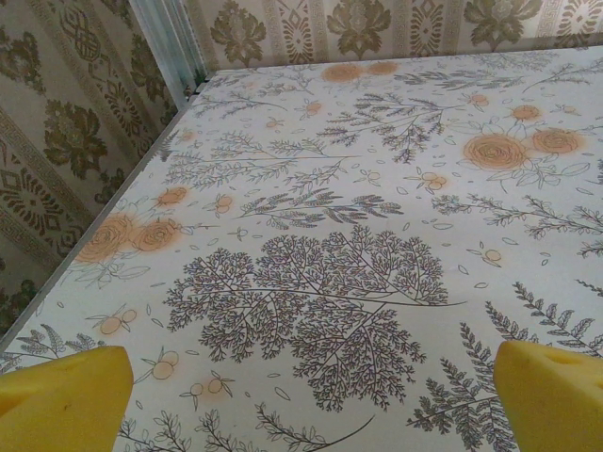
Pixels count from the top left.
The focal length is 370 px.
Prompt: how far away is point <443, 341> from the camera in this shot
1. 14.2 in
2. 6.8 in
Response: 2

Prompt: Which of these is closer to the viewer: point <37, 104> or point <236, 90>?
1. point <37, 104>
2. point <236, 90>
Response: 1

Prompt: Depth difference? point <230, 89> vs. point <294, 217>.
1. 12.2 in
2. 5.6 in
Response: 2

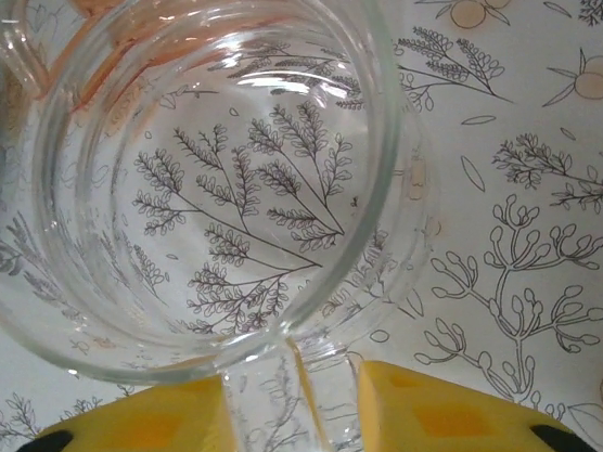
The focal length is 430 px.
Prompt: how far away is point <400, 254> from the camera in this shot
1. 1.7 in
2. 5.8 in
3. 10.8 in
4. 3.1 in
Response: 2

Prompt: Which of these is closer to the viewer: point <466, 137> or point <84, 163>?
1. point <466, 137>
2. point <84, 163>
Response: 1

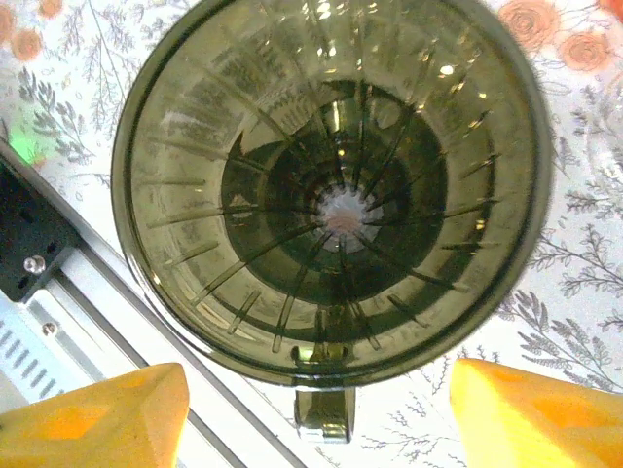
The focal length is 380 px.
Prompt: how far away is point <33, 166> from the camera in this shot
1. 23.5 in
2. 12.2 in
3. 6.3 in
4. 45.2 in
Response: 2

Prompt: Which of these is closer to the viewer: point <599, 215> or point <14, 252>?
1. point <14, 252>
2. point <599, 215>
Response: 2

